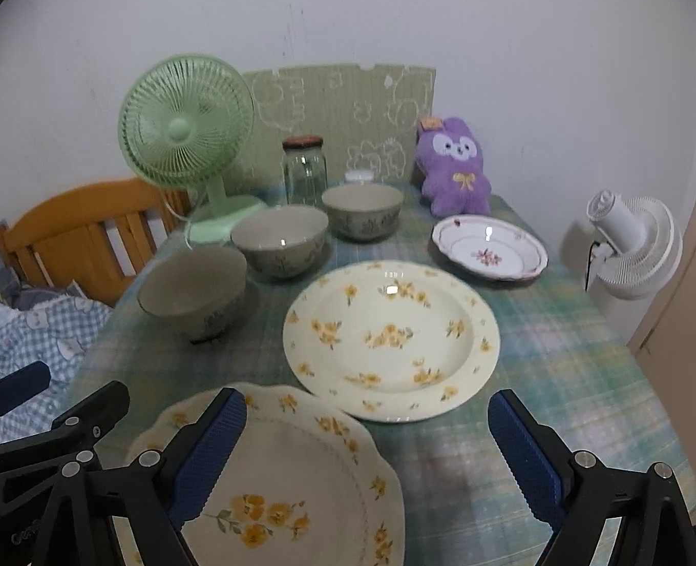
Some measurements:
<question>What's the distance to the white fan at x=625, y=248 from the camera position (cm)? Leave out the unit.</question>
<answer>53.2</answer>
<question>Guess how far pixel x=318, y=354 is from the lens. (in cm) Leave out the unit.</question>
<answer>27.6</answer>
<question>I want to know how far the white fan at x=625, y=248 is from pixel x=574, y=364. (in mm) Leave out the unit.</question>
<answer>516</answer>
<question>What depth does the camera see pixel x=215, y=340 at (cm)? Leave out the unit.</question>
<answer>32.9</answer>
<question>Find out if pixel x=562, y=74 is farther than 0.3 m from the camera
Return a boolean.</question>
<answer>True</answer>
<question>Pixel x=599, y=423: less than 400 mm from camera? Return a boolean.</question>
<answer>True</answer>
